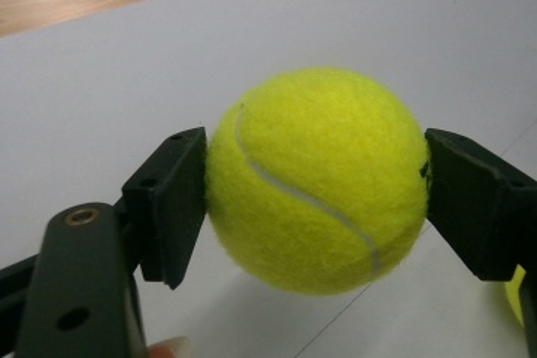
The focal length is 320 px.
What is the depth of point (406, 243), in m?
0.075
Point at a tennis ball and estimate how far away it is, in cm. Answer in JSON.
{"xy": [316, 158], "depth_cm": 6.3}
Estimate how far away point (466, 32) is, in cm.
33.4
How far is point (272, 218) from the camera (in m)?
0.067
